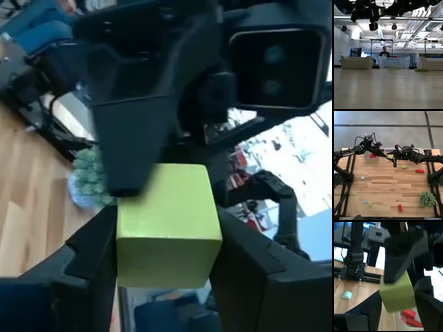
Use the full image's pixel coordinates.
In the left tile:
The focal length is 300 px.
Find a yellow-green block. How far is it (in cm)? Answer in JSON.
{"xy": [170, 217], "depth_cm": 8.5}
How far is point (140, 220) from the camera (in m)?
0.083
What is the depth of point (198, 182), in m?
0.095
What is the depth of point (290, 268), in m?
0.064
